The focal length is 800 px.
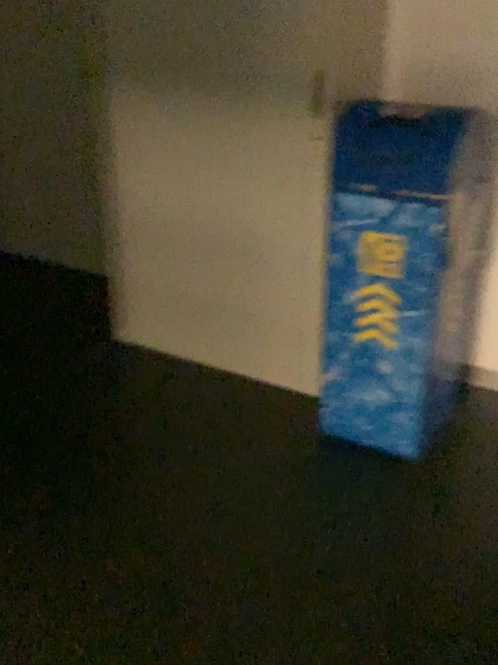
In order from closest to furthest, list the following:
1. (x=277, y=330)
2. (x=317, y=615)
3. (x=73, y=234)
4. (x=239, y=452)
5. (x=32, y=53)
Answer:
(x=317, y=615) → (x=239, y=452) → (x=277, y=330) → (x=32, y=53) → (x=73, y=234)

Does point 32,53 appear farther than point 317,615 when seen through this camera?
Yes

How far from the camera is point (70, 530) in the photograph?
2.23m

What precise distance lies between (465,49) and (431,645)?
6.17 feet

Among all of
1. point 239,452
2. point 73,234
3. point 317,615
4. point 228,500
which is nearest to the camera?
point 317,615

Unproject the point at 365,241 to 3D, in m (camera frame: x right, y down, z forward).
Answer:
(0.35, -0.27, 2.37)

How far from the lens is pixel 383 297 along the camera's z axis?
2.40 m

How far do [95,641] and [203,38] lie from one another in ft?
6.23

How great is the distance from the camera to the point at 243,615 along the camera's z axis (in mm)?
1934

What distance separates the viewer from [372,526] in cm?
226

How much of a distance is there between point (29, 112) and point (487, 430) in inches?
107

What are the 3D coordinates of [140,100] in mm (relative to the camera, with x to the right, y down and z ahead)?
(-397, -844, 2916)

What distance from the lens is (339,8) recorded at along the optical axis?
8.09ft

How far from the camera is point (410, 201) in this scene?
226cm

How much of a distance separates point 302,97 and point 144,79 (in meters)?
0.64

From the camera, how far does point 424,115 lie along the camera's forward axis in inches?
88.1

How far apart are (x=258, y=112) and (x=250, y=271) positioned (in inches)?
22.6

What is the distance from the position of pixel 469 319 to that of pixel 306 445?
2.33ft

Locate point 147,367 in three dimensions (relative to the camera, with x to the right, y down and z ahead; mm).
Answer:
(-397, 137, 3155)

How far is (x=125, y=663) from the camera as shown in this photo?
180 cm

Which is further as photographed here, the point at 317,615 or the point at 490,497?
the point at 490,497

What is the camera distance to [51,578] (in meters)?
2.06
